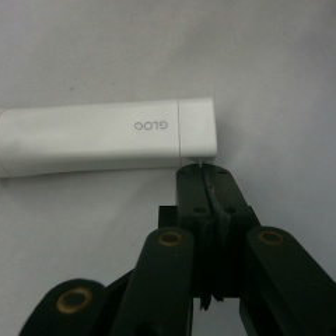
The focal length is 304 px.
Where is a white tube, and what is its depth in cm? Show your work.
Pixel: (83, 140)
Edges: (75, 105), (78, 171)
Size in the image = sqrt((78 - 75)**2 + (171 - 105)**2) = 66 px
Physical size ~ 2.2 cm
Depth = focal length * physical size / size in the image = 304 * 2.2 / 66 = 10.1 cm
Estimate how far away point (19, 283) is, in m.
0.112
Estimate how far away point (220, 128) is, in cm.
11.6
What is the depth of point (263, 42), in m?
0.120
